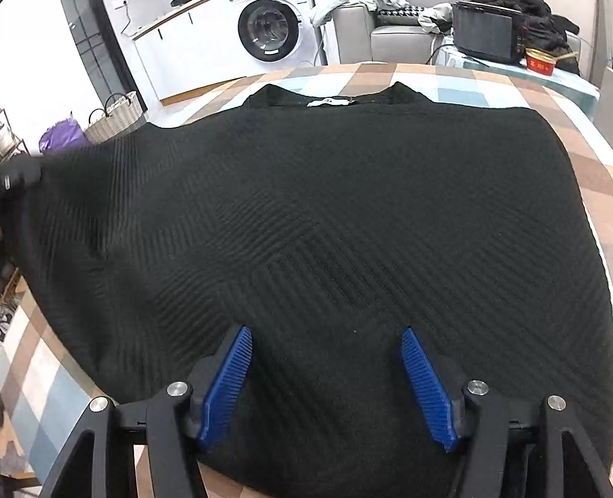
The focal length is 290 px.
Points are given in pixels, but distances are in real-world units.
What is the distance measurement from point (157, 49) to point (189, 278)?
10.816 ft

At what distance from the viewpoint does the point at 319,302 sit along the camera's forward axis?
5.24 inches

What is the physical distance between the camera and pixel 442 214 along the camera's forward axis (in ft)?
0.510

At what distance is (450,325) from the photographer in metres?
0.114

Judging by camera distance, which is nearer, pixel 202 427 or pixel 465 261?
pixel 202 427

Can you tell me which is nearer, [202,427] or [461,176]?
[202,427]

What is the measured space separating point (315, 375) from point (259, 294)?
50mm

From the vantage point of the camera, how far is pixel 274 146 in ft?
0.780

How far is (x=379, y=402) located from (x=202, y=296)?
10.2cm

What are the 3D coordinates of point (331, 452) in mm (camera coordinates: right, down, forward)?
(8, 78, 90)

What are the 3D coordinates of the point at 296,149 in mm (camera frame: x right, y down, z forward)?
(-9, -81, 226)

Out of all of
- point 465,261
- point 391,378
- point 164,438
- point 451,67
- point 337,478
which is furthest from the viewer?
point 451,67

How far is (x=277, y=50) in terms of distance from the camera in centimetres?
180.8

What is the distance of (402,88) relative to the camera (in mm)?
282

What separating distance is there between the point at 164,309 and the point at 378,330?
11.4 centimetres

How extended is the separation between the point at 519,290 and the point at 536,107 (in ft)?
1.064

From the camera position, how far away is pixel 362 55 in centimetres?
147.9

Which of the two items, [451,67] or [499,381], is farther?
[451,67]

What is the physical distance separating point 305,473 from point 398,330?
73mm

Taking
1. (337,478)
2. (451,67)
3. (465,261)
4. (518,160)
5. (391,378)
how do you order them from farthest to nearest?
1. (451,67)
2. (518,160)
3. (465,261)
4. (391,378)
5. (337,478)

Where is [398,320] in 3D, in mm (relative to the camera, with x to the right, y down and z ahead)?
(40, 31, 120)

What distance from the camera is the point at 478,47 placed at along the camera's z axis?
69.0cm

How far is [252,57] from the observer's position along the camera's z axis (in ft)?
6.667
